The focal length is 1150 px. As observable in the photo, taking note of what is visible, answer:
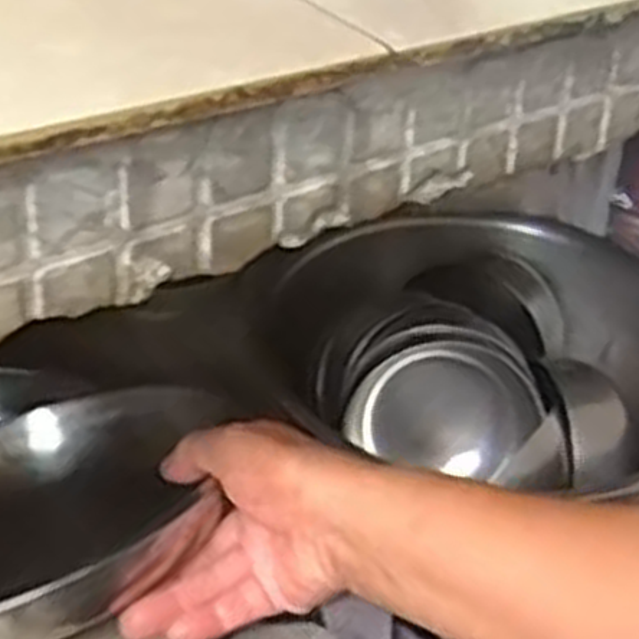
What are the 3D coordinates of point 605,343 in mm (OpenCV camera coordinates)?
(194, 16, 770)

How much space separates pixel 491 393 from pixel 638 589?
0.864ft

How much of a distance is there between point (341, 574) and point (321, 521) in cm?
2.5

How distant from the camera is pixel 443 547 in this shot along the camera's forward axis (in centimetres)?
46.6

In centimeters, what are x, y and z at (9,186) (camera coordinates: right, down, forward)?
(-8.1, -3.5, 30.7)

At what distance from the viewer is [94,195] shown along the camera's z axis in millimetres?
324

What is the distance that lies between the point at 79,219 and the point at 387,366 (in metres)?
0.341

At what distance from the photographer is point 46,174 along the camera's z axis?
0.312 meters

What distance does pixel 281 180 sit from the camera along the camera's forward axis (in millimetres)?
365

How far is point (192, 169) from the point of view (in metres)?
0.340

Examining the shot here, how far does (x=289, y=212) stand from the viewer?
1.224ft

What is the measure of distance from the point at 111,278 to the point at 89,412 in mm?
362

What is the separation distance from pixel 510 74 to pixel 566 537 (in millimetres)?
178

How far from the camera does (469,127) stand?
40.6cm

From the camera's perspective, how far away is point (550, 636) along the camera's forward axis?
17.32 inches

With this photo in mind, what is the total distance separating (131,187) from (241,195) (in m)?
0.040

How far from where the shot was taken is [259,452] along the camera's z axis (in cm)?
51.6

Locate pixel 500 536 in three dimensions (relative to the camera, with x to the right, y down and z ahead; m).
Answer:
(0.071, 0.084, 0.456)
